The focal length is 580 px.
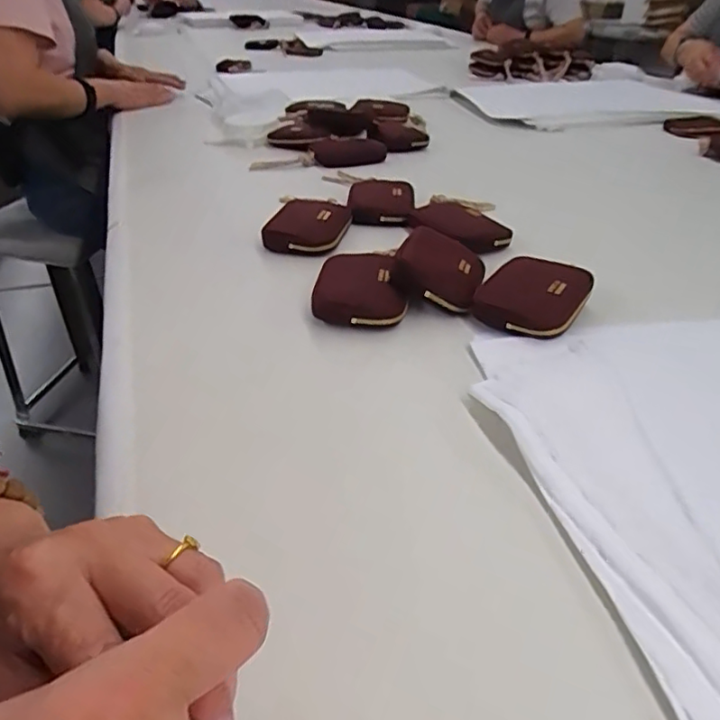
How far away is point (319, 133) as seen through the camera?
3.035ft

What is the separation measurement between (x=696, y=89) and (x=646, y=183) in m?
0.45

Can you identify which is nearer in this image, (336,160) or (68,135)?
(336,160)

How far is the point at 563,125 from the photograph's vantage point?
3.351 ft

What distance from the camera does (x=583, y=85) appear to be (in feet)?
4.30

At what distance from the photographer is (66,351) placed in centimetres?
208.7

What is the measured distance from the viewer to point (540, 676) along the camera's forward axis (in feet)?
0.89

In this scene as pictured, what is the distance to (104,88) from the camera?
1122 millimetres

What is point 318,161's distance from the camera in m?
0.87

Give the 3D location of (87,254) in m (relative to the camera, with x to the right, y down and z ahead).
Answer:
(-0.555, -0.215, 1.183)

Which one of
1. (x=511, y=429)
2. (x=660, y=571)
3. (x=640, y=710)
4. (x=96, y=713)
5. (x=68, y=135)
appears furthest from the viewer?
(x=68, y=135)

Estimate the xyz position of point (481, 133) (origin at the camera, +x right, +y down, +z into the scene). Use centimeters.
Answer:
(24.0, -44.8, 114.8)

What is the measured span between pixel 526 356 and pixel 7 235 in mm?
1160

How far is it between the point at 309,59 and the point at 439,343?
1.43 metres

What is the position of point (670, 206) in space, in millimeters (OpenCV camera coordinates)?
(580, -287, 1082)

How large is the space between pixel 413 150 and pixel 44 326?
171.2cm

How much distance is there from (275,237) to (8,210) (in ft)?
3.06

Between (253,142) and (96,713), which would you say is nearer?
(96,713)

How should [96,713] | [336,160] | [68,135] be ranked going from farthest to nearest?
1. [68,135]
2. [336,160]
3. [96,713]

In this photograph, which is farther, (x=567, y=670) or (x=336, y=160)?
(x=336, y=160)

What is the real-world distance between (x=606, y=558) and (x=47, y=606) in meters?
0.26

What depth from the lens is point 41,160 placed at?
110.9cm

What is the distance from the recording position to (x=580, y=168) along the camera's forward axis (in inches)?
42.74
